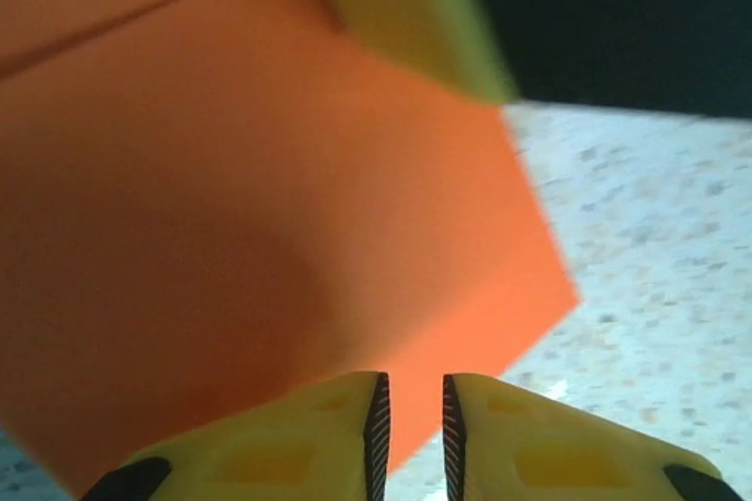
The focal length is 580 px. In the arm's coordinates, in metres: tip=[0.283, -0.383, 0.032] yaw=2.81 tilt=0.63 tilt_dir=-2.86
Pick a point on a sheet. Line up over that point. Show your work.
Sheet: at (232, 204)
Spot straight below the gripper: (371, 362)
Error right in the picture ≈ -0.024 m
Error up in the picture ≈ 0.031 m
Picture right, in the arm's axes = (cos(yaw), sin(yaw)) = (cos(2.81), sin(2.81)) = (-0.946, 0.326)
Picture up, in the arm's axes = (-sin(yaw), cos(yaw)) = (-0.326, -0.946)
Move = error right * picture right + error up * picture up = -0.024 * (-0.946, 0.326) + 0.031 * (-0.326, -0.946) = (0.013, -0.037) m
New position = tip + move = (0.283, -0.383) + (0.013, -0.037) = (0.296, -0.420) m
Distance to move = sqrt(0.013^2 + (-0.037)^2) = 0.039 m
Lined up already (within 0.02 m)? 0.039 >= 0.02, so no
